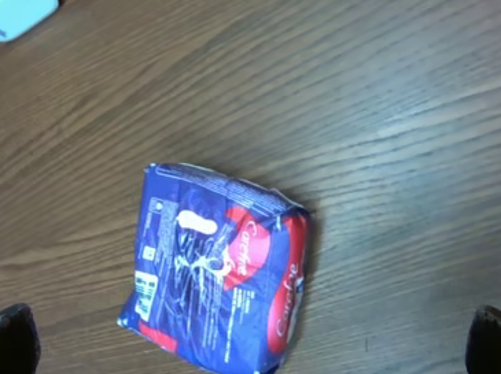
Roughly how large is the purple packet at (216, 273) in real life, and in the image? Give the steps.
Actual size ≈ 12.9 cm
Opposite edges: (199, 366), (234, 178)
Size in pixels = √((234 - 199)² + (366 - 178)²) = 191 px
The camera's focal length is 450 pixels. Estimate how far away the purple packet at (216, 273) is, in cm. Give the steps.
Depth = focal length × actual size / size in pixels = 450 × 12.9 / 191 = 30.4 cm
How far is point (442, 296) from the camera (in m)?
0.299
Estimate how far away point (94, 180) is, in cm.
40.9
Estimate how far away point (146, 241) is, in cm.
31.8
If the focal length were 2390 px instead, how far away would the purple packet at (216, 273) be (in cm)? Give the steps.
Depth = focal length × actual size / size in pixels = 2390 × 12.9 / 191 = 161.4 cm
